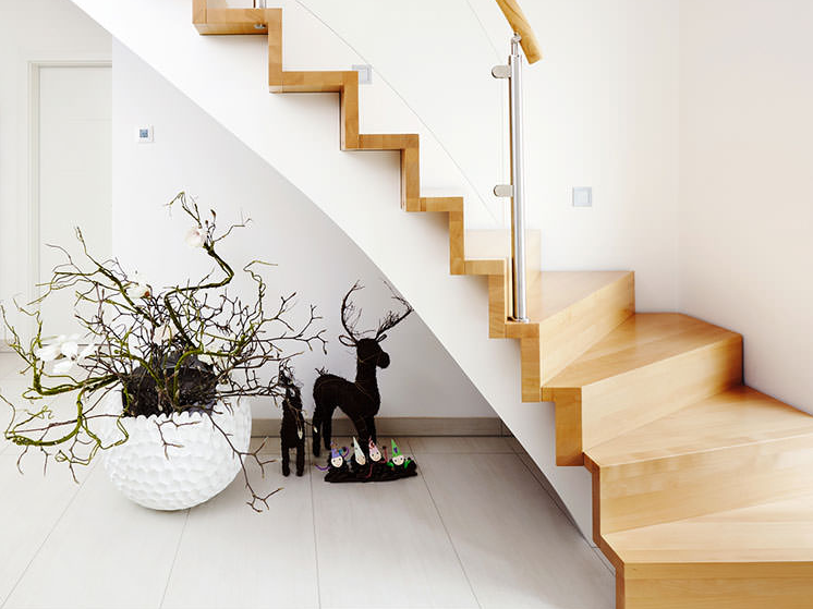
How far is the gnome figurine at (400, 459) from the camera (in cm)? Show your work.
Edges: (390, 441), (413, 476)
Real span ≈ 17.5 cm
Apparent span = sqrt((413 - 390)^2 + (476 - 441)^2) = 42 px
Focal length ≈ 730 px
Distance = focal length * real span / apparent span = 730 * 17.5 / 42 = 304.2 cm
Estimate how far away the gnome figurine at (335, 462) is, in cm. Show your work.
Edges: (335, 446), (335, 483)
Real span ≈ 14.9 cm
Apparent span = 483 - 446 = 37 px
Distance = focal length * real span / apparent span = 730 * 14.9 / 37 = 294.0 cm
